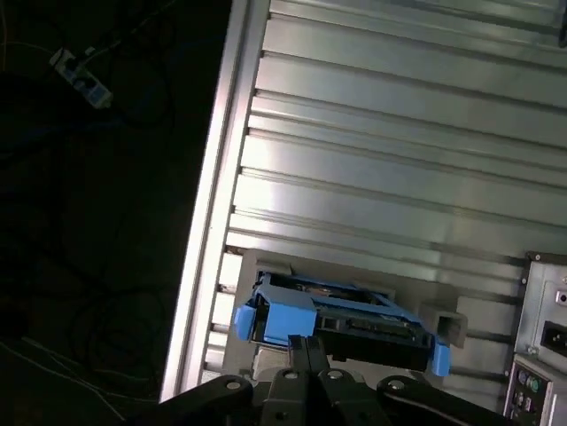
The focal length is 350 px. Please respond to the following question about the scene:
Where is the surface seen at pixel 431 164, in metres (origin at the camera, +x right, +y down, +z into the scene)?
(0.150, -0.053, 0.353)

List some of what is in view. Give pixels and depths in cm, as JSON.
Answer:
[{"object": "ribbed table", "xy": [398, 133], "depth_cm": 35.2}, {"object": "blue rail", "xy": [275, 312], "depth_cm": 19.0}, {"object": "grey holder", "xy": [447, 324], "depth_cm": 32.4}, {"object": "disk", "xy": [368, 331], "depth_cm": 19.6}, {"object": "case", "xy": [545, 341], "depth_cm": 32.2}]

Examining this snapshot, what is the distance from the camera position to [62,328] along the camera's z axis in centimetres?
116.7

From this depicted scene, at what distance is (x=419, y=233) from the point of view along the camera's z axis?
351mm

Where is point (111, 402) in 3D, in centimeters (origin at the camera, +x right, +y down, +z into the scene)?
(-58.6, 62.7, 117.6)

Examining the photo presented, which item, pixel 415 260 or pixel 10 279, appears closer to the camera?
pixel 415 260

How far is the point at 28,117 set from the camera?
1.13 metres

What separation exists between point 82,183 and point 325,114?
1078 millimetres

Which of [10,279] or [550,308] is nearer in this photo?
[550,308]

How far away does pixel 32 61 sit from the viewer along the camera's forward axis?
114.3cm

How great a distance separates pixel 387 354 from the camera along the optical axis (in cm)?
19.4

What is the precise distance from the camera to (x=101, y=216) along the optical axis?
1.16m

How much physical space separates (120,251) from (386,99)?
42.00 inches

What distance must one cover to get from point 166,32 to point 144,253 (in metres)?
0.75

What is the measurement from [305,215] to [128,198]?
3.225 feet

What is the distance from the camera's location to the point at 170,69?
3.860ft

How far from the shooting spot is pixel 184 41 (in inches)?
46.40
